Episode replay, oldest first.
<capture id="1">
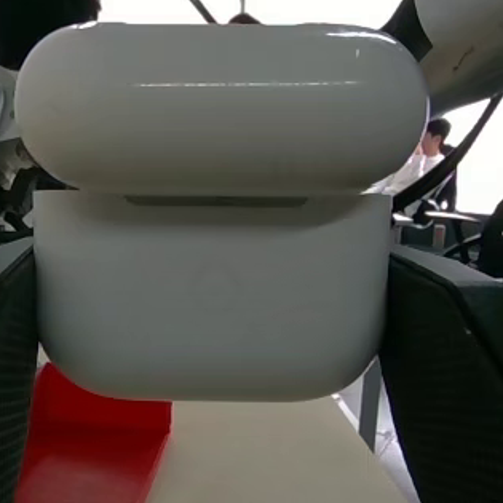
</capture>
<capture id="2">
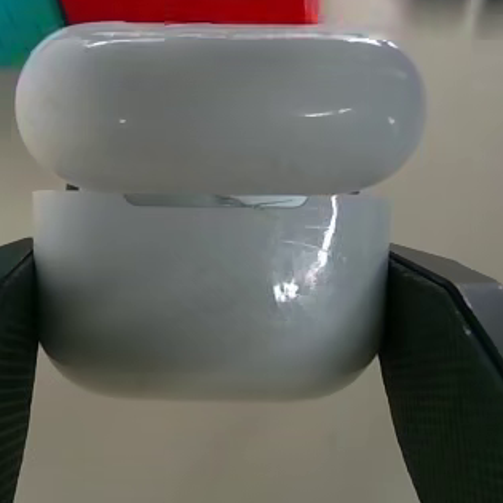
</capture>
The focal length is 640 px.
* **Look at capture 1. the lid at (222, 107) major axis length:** 5.1 centimeters.
